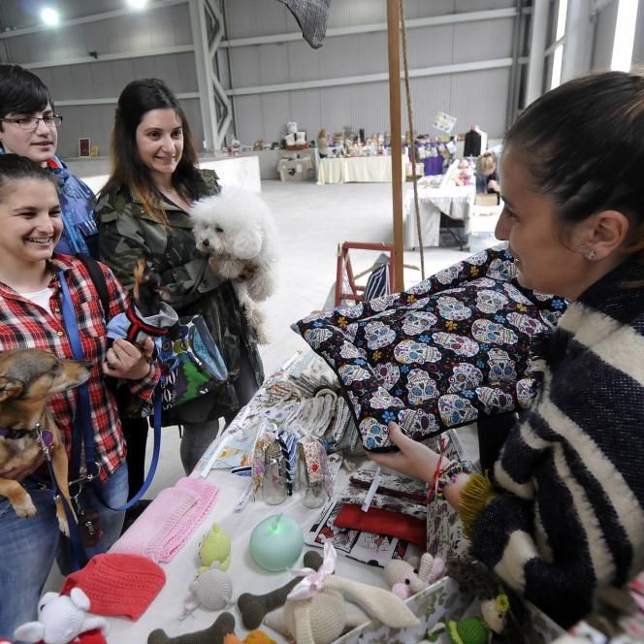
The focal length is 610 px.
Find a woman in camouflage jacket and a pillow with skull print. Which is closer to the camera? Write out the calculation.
Woman in camouflage jacket: at (171, 244), depth ≈ 160.4 cm
Pillow with skull print: at (437, 348), depth ≈ 130.1 cm
Comparison: 130.1 < 160.4
Closer: pillow with skull print
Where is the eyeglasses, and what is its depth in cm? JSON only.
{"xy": [34, 121], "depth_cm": 149.0}
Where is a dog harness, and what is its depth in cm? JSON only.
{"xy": [1, 431], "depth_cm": 109.2}
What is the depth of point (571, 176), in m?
0.751
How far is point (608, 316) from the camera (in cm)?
74.2
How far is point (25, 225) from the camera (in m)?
1.189
